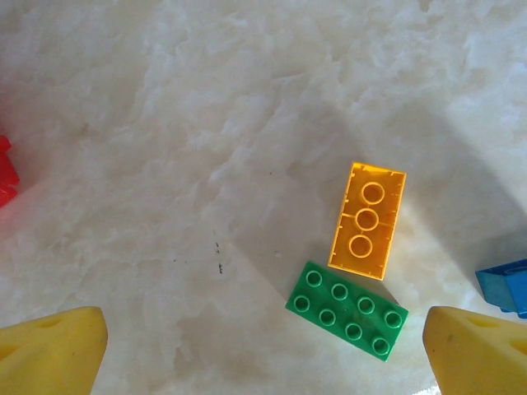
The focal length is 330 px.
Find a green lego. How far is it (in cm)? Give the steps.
Pixel: (350, 312)
Edges: (296, 285), (397, 336)
Span in the image = sqrt((397 - 296)**2 + (336 - 285)**2) = 113 px
Real span ~ 6.2 cm
Distance from the camera = focal length * real span / span in the image = 330 * 6.2 / 113 = 18.1 cm
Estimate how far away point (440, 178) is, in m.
0.206
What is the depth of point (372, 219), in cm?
19.1
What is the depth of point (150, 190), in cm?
23.6
